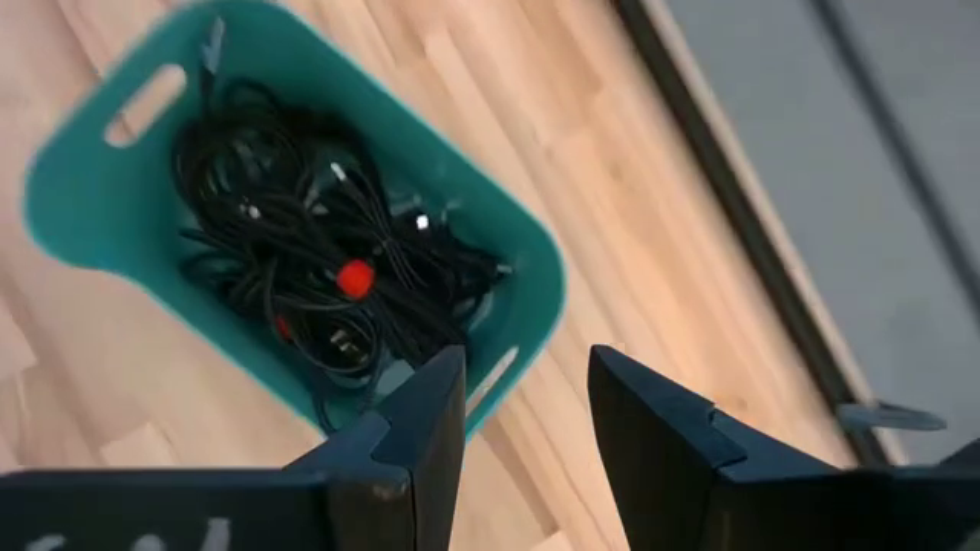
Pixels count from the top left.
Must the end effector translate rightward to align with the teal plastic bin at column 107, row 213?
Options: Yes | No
No

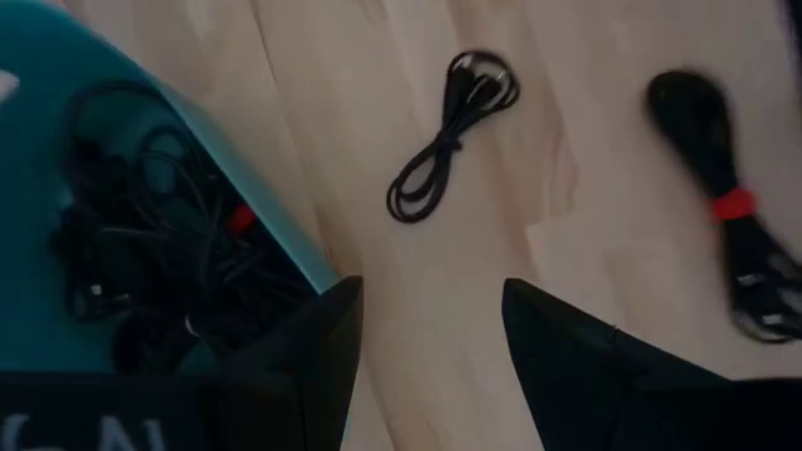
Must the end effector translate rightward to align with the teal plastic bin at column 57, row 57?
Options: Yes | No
No

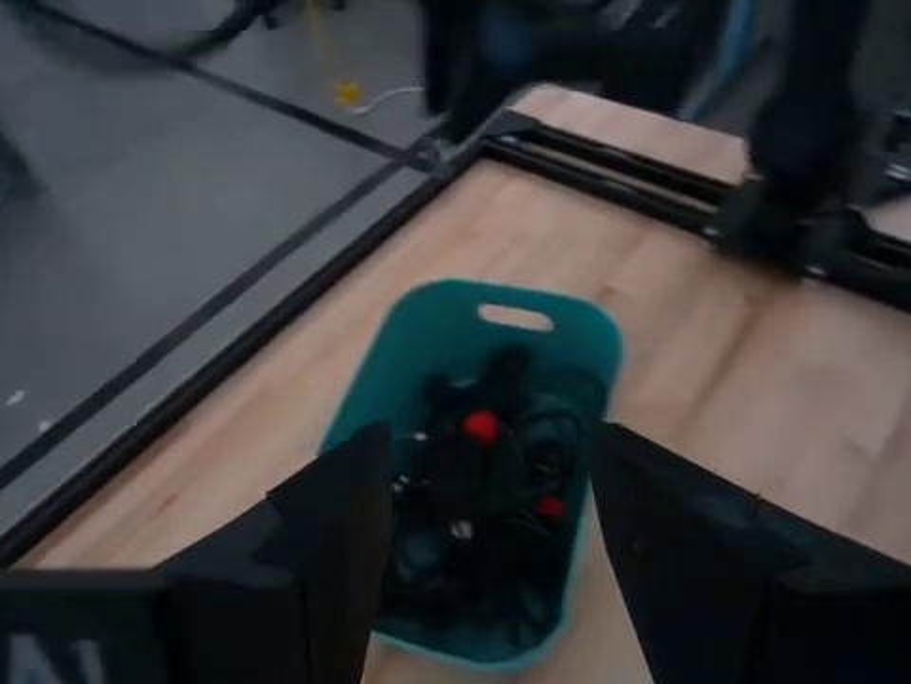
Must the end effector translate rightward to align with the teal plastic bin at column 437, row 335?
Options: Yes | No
No

